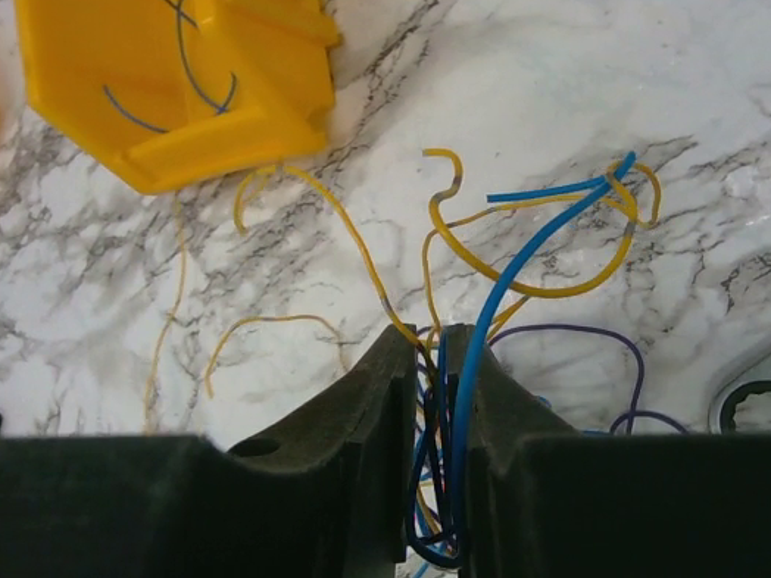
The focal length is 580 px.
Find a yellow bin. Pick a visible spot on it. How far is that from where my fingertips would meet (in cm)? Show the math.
Where the fingertips would meet: pixel (432, 340), depth ≈ 14.9 cm
Yellow bin: pixel (106, 62), depth ≈ 27.8 cm
Ahead = object depth − fingertip depth = 27.8 − 14.9 = 12.9 cm
Right of the fingertips ≈ -16.4 cm
Down from the fingertips ≈ -11.8 cm
Straight-line distance = √(ahead² + right² + down²) = √(12.9² + (-16.4)² + (-11.8)²) = 24.0 cm
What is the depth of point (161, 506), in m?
0.032
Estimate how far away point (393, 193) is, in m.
0.258
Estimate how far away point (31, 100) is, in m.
0.254
